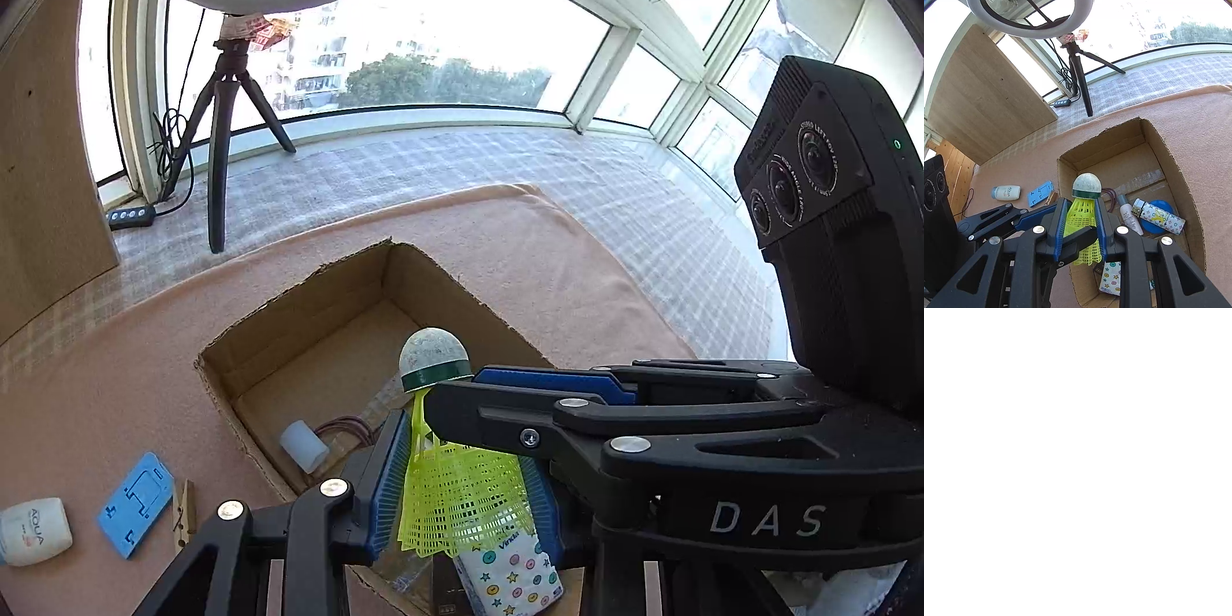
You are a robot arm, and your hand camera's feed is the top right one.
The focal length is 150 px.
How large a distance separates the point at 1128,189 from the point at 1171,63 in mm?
399

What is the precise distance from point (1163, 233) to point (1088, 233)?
5.45 inches

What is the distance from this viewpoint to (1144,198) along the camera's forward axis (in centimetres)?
20.4

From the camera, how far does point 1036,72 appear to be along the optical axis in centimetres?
43.7

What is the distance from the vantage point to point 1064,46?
0.890ft

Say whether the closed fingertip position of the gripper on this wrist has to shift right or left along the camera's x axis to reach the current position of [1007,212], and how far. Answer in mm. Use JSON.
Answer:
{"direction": "left", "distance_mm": 78}

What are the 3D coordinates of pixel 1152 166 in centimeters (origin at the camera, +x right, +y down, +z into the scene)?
(12.3, 1.9, 21.9)

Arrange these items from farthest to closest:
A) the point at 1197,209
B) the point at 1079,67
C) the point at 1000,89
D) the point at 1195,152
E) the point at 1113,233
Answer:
the point at 1000,89, the point at 1079,67, the point at 1195,152, the point at 1197,209, the point at 1113,233

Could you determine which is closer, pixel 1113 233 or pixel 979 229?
pixel 1113 233

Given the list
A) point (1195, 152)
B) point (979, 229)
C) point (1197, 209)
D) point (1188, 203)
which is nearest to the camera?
point (979, 229)

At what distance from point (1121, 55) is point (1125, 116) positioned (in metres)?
0.255

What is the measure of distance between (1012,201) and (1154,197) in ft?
1.185

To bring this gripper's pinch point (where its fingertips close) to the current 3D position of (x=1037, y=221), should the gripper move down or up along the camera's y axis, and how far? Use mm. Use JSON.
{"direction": "down", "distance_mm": 19}

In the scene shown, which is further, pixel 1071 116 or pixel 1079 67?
pixel 1071 116

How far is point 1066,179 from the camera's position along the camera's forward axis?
0.826 ft

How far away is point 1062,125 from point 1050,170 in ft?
0.454

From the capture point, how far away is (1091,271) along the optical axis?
6.90 inches

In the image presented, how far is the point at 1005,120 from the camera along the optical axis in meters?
0.443

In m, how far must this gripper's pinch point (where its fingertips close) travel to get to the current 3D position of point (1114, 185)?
0.130

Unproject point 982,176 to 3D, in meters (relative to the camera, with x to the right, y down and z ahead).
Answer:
(-0.457, 0.101, 0.584)

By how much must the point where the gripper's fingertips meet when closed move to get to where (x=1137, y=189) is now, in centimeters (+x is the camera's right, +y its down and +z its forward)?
(9.3, 1.0, 9.1)

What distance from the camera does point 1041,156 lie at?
39.3 centimetres

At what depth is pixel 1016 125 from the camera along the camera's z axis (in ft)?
1.501

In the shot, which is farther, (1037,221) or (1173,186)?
(1173,186)

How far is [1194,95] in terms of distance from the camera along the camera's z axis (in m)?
0.230

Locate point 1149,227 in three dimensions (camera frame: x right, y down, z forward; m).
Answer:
(0.101, 0.102, 0.168)

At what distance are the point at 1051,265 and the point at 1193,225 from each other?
164 mm
